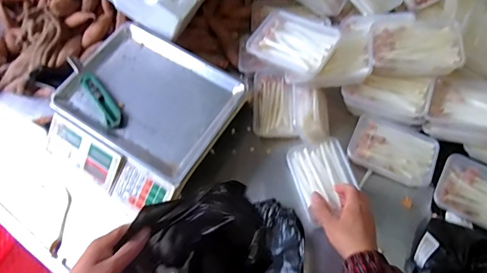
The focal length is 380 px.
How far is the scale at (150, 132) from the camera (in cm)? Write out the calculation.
Endpoints: (187, 51), (93, 182)
Actual size ≈ 33.5 cm
Size in the image = √((187 - 93)² + (182 - 51)²) = 161 px
Distance = focal length · actual size / size in the image = 380 · 33.5 / 161 = 79.1 cm
